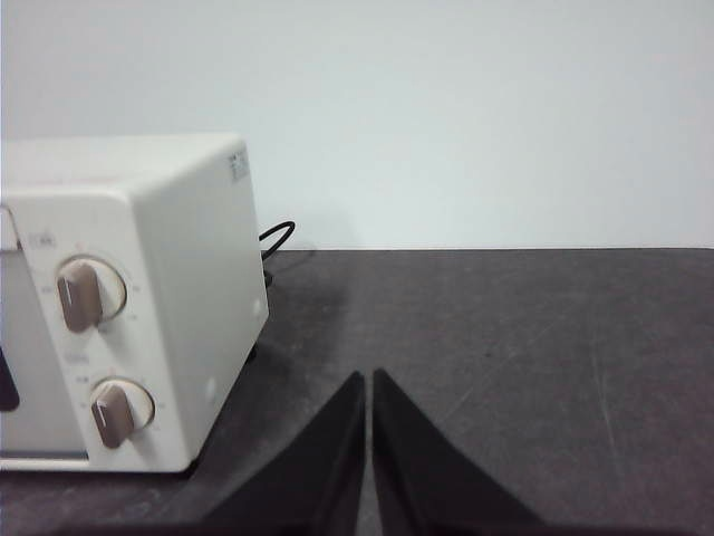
the spot at pixel (679, 280) camera depth: 59.8cm.
distance camera to the spot at pixel (667, 251): 69.0cm.
closer one (the spot at pixel (97, 498), the spot at pixel (312, 112)): The spot at pixel (97, 498).
sensor-to-spot at pixel (696, 446) distance: 35.1cm.
